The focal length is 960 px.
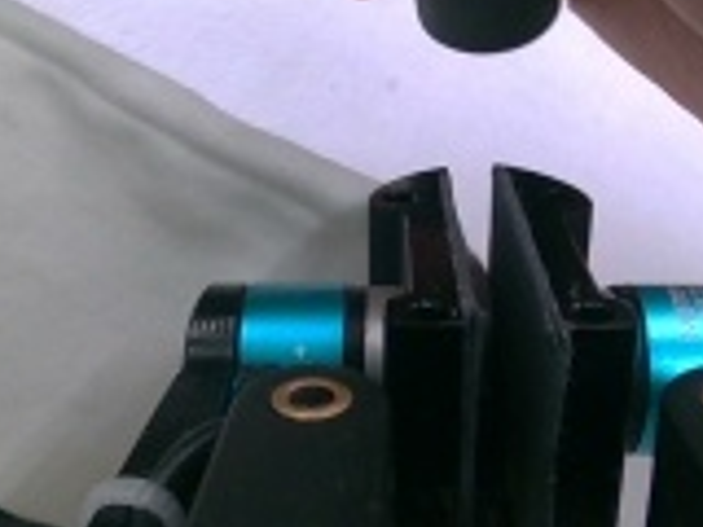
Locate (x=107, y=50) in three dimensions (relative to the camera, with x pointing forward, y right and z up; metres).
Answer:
(0.200, -0.051, 0.044)

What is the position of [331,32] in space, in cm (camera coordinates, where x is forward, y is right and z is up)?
(22.2, -0.4, 5.4)

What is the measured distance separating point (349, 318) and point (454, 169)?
128 mm

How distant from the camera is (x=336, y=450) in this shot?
69 mm

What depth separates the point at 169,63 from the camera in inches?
7.99

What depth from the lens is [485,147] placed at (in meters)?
0.219

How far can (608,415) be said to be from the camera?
84 mm

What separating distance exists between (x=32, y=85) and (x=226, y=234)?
0.049 meters

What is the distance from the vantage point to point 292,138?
0.203m

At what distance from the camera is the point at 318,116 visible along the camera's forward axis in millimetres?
208

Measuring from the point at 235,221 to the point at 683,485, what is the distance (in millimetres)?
129

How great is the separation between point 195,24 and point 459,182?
0.223ft

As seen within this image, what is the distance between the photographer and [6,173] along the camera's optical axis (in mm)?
178

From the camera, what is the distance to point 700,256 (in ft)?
0.723

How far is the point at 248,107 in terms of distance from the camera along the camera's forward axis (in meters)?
0.204

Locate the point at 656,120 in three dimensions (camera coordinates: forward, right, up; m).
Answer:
(0.242, 0.079, 0.037)

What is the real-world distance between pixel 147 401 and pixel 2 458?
25 millimetres

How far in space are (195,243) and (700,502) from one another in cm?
12.9
